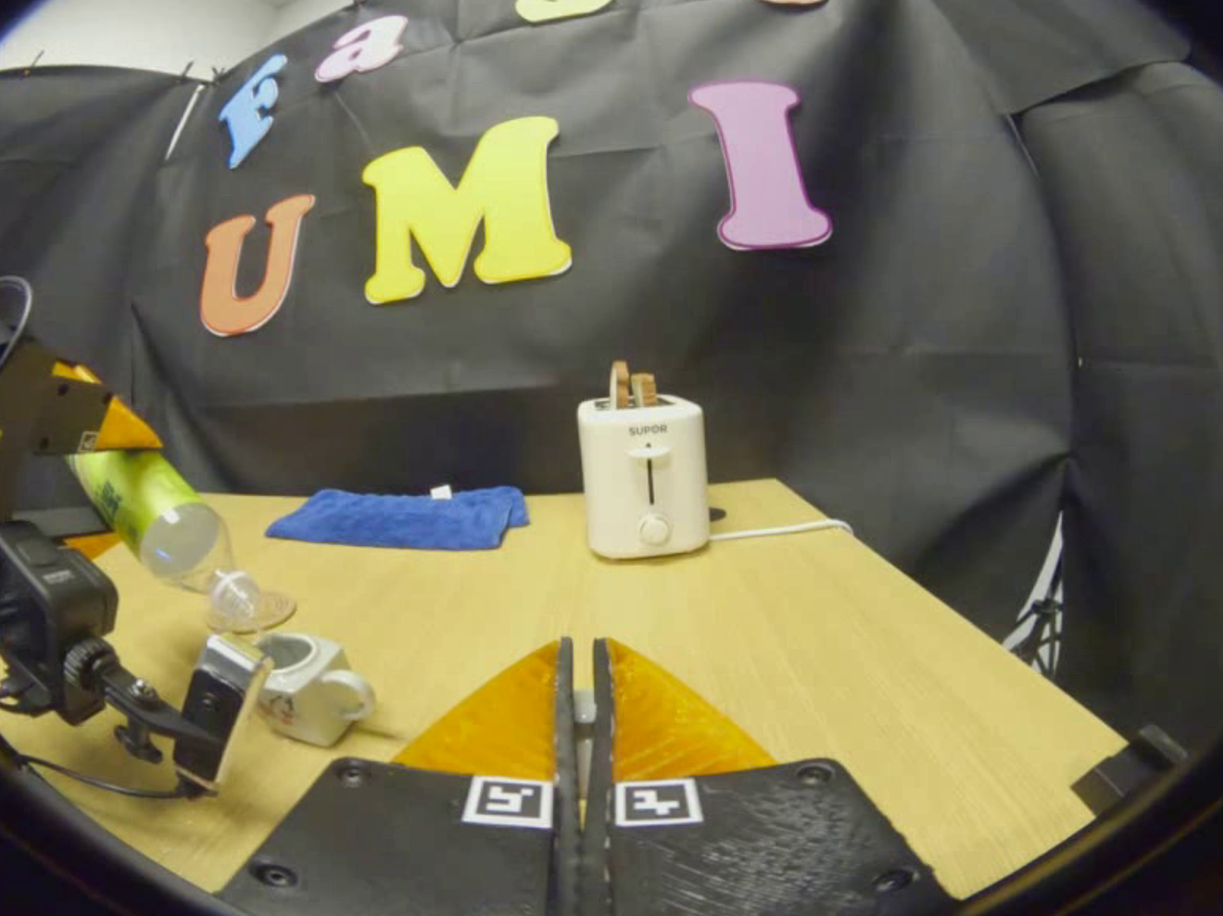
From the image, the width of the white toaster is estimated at 12.2cm.
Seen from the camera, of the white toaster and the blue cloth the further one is the blue cloth.
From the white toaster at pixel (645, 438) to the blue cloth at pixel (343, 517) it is 45.1cm.
